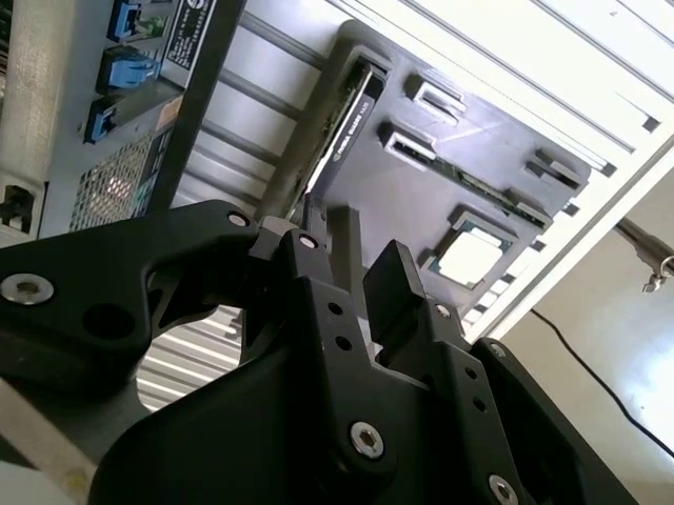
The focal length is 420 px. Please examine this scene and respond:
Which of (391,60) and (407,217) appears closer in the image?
(391,60)

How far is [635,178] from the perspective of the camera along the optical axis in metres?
0.33

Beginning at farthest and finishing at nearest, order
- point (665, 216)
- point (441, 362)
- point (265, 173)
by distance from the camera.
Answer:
point (665, 216)
point (265, 173)
point (441, 362)

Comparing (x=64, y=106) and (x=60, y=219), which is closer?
(x=64, y=106)

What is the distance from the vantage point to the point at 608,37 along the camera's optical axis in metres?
0.28

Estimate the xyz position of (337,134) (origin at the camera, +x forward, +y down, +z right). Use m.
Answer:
(0.230, -0.065, 0.001)

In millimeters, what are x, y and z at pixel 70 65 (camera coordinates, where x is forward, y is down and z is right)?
(129, -58, -83)

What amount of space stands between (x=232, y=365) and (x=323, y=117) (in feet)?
0.92

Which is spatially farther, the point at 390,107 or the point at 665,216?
the point at 665,216

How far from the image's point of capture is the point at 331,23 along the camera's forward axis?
27.1 centimetres

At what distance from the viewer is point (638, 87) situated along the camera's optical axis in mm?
293

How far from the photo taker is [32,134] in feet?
0.46

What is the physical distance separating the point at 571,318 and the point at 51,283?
5.730 ft

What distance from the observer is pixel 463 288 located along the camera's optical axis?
375mm

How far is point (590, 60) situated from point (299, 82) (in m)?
0.20

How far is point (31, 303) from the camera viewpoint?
60 mm

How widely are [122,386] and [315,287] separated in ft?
0.13

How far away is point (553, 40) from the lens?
27.6 cm

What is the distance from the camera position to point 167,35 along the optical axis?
25.7 centimetres

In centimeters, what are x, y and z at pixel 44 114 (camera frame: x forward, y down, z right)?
(13.5, -4.5, -9.5)

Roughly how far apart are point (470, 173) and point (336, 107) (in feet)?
0.41

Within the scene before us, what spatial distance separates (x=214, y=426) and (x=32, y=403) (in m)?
0.03

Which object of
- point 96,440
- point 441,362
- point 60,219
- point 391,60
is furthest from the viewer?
point 391,60
